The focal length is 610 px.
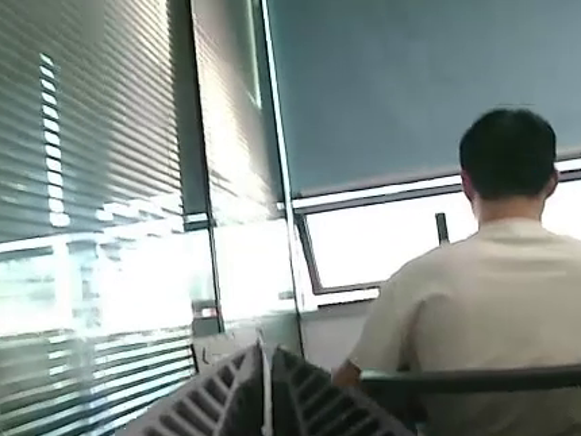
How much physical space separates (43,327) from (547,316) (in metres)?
0.802

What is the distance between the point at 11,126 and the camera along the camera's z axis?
0.941m

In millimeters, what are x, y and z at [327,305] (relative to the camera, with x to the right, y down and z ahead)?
(147, 348, 2399)

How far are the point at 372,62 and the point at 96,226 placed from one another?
5.275 ft

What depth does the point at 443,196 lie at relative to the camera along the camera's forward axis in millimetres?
2334

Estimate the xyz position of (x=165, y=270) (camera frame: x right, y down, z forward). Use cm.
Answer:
(-27.3, 11.6, 133.7)

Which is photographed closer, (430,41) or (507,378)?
(507,378)

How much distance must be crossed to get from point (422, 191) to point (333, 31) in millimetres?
739

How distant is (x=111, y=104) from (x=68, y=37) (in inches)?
6.05

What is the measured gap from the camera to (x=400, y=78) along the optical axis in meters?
2.405

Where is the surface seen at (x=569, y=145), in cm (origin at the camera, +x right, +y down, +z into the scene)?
(102.4, -26.7, 224.0)

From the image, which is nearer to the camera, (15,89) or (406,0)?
(15,89)

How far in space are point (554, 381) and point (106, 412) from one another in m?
0.724

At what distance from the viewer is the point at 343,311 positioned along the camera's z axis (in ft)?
7.835

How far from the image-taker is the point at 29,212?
3.107 feet

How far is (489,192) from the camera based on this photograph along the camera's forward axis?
1.139 meters

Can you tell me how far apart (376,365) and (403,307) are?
4.63 inches

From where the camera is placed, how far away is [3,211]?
0.892 m

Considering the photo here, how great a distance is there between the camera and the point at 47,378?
92.6 centimetres

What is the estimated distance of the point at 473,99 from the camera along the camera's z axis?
2336 millimetres

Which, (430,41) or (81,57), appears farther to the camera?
(430,41)
